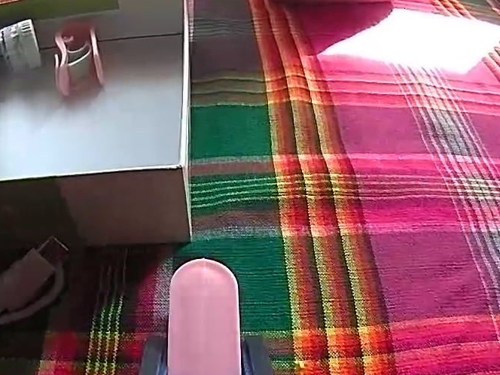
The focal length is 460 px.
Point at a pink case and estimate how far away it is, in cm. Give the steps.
Location: (204, 295)
Endpoints: (167, 353), (240, 353)
Apparent size = 240 - 167 = 73 px
Physical size ~ 1.7 cm
Depth = focal length * physical size / apparent size = 460 * 1.7 / 73 = 10.7 cm
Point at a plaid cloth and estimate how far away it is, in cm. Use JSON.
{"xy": [447, 244], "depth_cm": 14.9}
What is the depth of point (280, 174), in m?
0.172
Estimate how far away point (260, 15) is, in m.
0.262
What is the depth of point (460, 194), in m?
0.162
